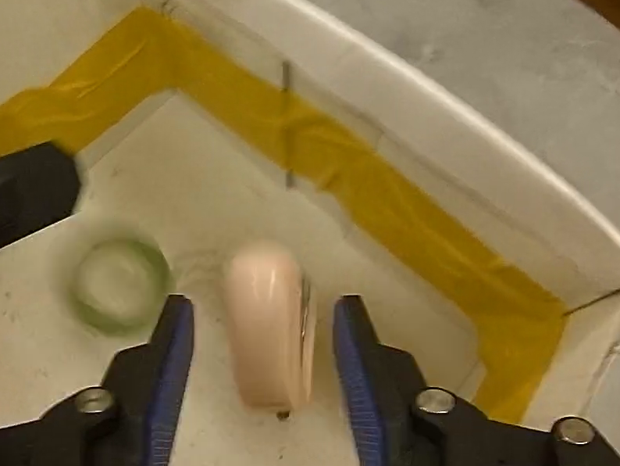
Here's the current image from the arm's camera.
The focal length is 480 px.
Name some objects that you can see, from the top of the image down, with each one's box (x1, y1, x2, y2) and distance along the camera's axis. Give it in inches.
green ring: [68, 237, 172, 336], 9.0 in
pink plastic object: [225, 242, 315, 412], 6.2 in

